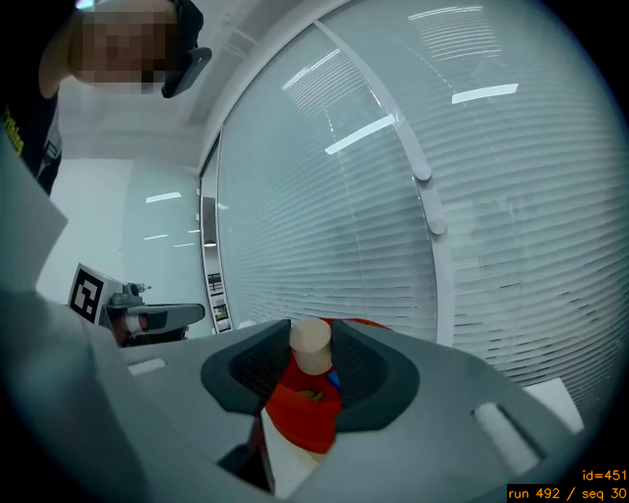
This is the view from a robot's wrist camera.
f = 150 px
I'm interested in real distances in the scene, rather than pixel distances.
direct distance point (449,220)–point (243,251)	75 cm
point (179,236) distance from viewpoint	133 cm
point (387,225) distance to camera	28 cm
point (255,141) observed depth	59 cm
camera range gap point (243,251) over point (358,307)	35 cm
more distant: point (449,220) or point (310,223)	point (310,223)
